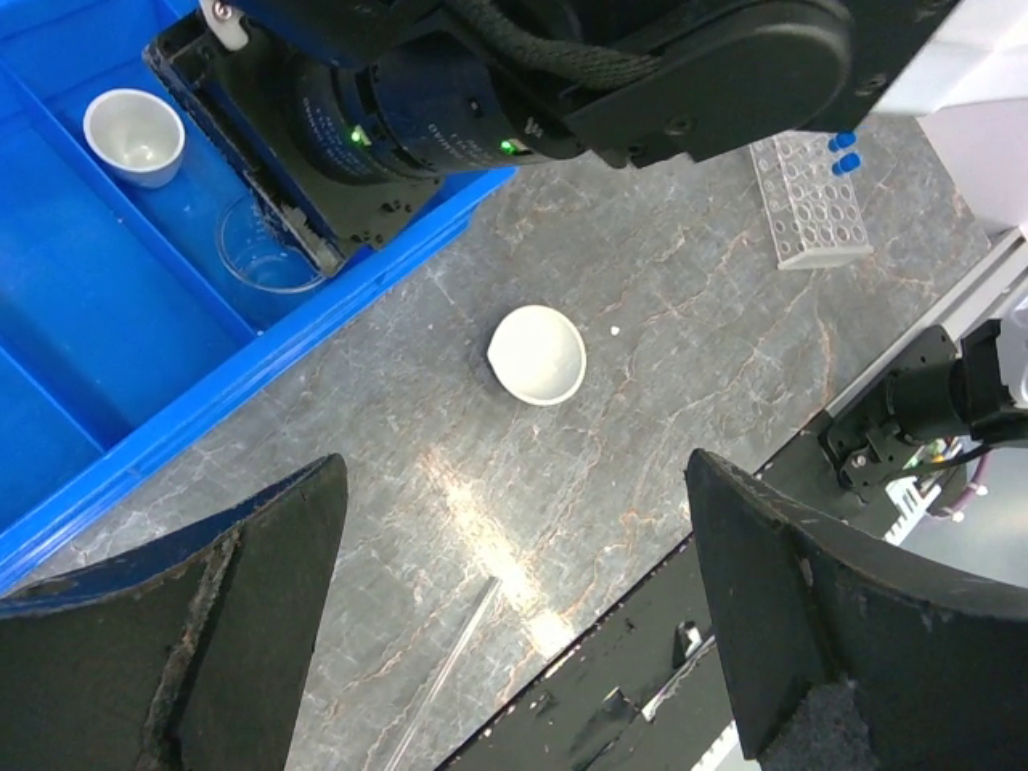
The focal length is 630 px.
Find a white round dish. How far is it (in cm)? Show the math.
Position in the image: (537, 355)
Edge pixels: (502, 320), (575, 392)
Span in the image = √((575 - 502)² + (392 - 320)²) = 103 px
Physical span ≈ 6.6 cm
Depth = focal length · physical span / span in the image = 630 · 6.6 / 103 = 40.4 cm
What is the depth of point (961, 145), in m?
0.66
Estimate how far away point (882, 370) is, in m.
0.55
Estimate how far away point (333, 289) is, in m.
0.30
